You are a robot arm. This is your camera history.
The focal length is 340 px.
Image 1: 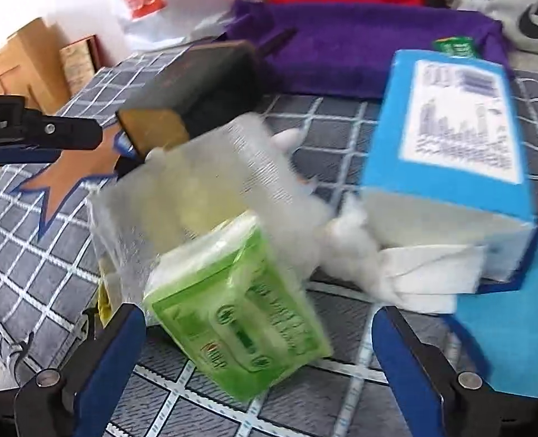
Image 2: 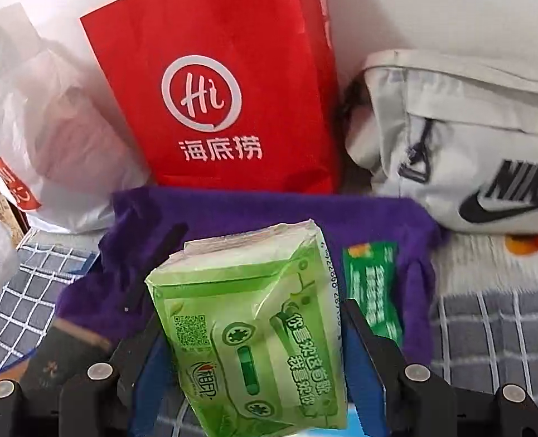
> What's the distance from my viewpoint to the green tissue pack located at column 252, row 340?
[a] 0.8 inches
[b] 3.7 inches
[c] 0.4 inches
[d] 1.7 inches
b
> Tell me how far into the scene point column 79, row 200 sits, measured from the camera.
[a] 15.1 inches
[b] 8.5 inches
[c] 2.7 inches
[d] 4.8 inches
a
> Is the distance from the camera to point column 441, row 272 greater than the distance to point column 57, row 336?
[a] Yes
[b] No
a
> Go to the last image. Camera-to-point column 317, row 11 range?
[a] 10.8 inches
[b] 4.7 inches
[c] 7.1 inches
a
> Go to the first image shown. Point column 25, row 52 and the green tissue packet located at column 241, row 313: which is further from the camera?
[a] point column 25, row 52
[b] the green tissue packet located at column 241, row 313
a
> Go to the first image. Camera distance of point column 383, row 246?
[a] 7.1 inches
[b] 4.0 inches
a
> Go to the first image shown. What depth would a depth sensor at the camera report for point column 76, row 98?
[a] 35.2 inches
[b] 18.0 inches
b
